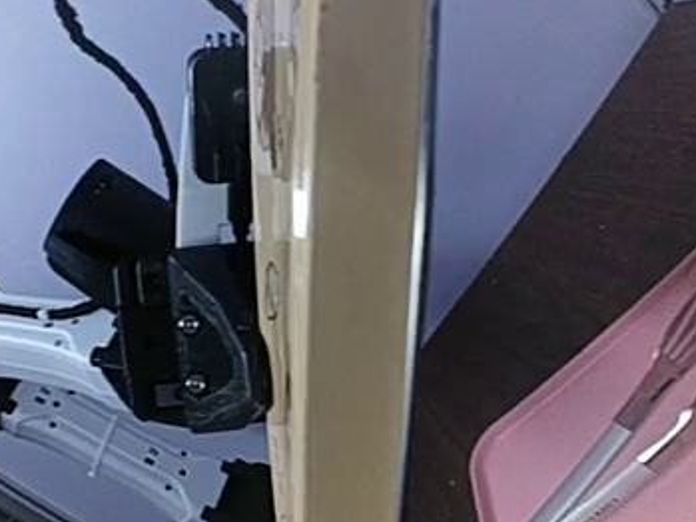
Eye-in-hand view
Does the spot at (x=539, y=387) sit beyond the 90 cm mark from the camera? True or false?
false
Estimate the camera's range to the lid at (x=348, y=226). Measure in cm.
6.2 cm
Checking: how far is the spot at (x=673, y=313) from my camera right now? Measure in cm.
47.1 cm
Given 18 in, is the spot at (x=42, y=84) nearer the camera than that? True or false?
false
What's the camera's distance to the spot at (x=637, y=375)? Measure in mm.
469 mm
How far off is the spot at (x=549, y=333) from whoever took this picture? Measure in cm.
59.3 cm
